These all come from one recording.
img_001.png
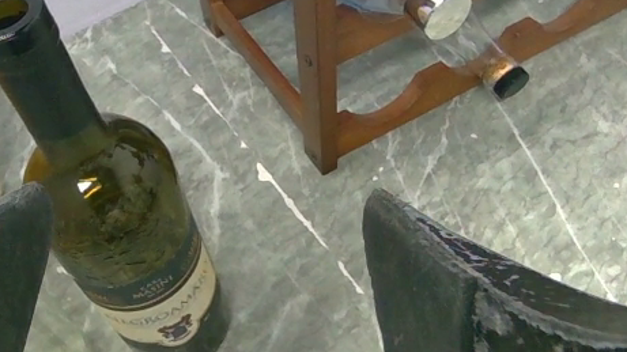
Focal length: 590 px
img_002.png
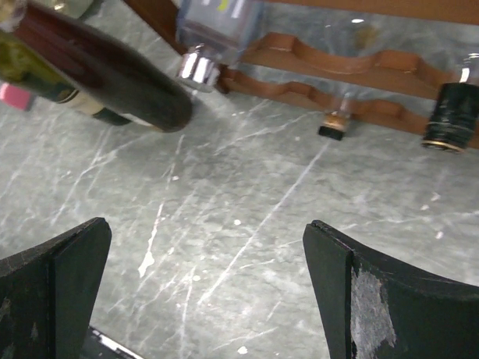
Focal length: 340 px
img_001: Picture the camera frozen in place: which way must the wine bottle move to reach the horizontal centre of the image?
right
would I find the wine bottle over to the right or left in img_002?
left
